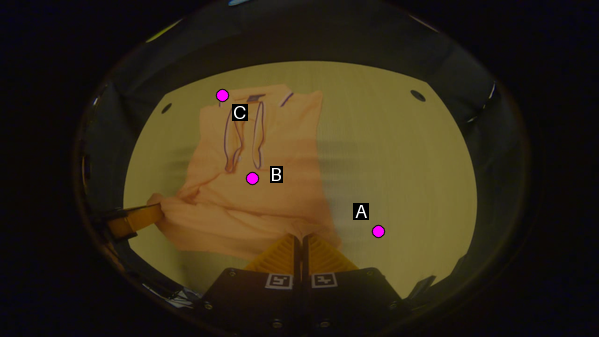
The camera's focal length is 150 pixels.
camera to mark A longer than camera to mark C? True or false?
False
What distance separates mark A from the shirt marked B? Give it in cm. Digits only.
22.3
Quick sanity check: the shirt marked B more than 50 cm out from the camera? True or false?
False
